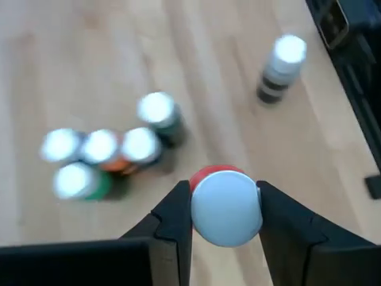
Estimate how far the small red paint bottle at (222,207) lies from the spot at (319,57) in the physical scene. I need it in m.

0.300 meters

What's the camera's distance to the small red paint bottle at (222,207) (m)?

0.088 meters

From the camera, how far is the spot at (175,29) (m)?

0.346 meters

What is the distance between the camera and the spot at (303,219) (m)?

0.069 meters

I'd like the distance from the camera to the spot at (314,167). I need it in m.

0.285 meters

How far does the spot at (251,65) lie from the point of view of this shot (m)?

0.322 meters

